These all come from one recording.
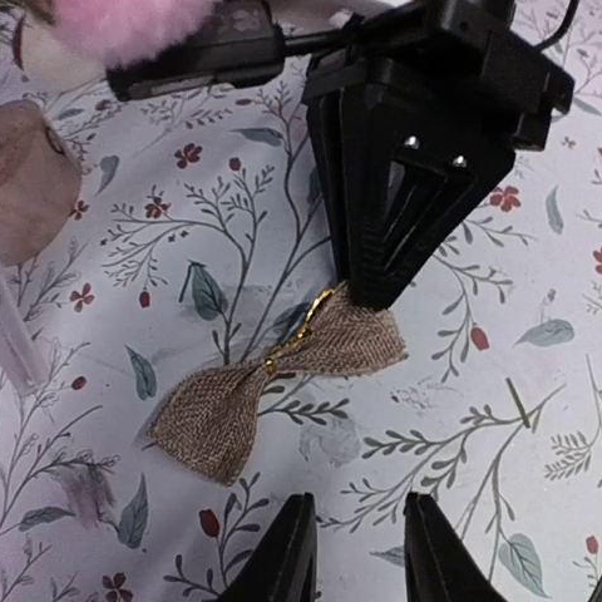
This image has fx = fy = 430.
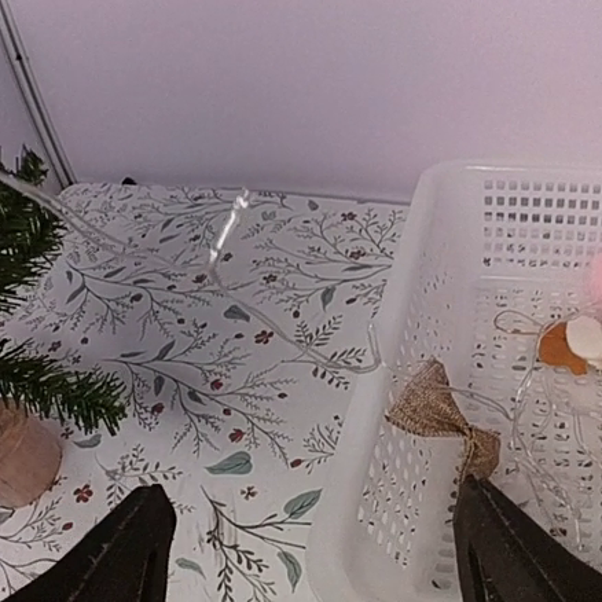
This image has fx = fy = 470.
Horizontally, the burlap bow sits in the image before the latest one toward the left.
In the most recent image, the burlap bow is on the right.
